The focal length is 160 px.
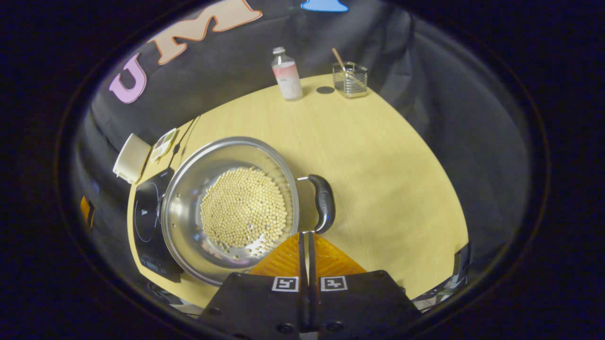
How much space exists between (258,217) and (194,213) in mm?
160

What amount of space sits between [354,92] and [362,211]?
35.7 centimetres

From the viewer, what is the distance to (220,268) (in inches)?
7.04

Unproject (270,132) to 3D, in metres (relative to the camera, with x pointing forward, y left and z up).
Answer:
(0.353, 0.082, 0.115)

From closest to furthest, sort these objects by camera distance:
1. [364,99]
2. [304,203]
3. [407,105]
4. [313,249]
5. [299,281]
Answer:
[299,281] → [313,249] → [304,203] → [364,99] → [407,105]

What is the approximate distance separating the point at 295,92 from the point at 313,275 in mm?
461

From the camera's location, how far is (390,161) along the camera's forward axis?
0.260 m

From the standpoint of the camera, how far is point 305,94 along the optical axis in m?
0.422

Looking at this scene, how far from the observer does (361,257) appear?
7.37 inches

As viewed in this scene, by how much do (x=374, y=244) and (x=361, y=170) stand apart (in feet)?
0.489

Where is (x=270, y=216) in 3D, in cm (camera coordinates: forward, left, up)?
(25.0, 5.7, -8.3)

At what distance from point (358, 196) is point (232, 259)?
25.7 cm

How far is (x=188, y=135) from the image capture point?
439 mm

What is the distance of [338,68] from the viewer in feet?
1.102

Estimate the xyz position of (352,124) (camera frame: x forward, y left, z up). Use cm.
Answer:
(32.4, -11.4, 13.1)

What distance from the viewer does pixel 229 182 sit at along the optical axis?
29.1 cm

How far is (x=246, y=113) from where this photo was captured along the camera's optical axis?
16.65 inches

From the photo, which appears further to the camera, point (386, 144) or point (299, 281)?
point (386, 144)

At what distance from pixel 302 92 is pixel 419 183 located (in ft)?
1.368

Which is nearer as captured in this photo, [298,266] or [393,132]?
[298,266]

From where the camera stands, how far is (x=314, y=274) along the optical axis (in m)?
0.074

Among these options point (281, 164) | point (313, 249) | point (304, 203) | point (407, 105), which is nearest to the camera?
point (313, 249)

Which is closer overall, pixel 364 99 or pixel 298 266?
pixel 298 266
